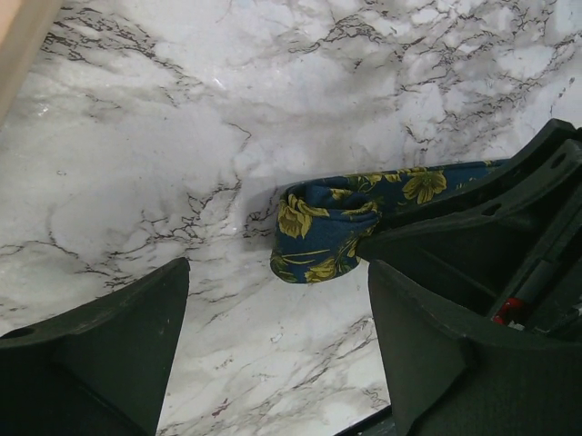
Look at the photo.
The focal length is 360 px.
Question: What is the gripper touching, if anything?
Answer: One of the gripper's black fingers appears to be touching the dark blue floral fabric.

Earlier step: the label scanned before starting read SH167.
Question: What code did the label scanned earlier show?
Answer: SH167

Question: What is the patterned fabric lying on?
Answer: The patterned fabric is lying on a white and grey marble-look surface.

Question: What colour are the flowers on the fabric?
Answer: Yellow

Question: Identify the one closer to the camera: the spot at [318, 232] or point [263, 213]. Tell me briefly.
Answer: Pretty sure it's the spot at [318, 232].

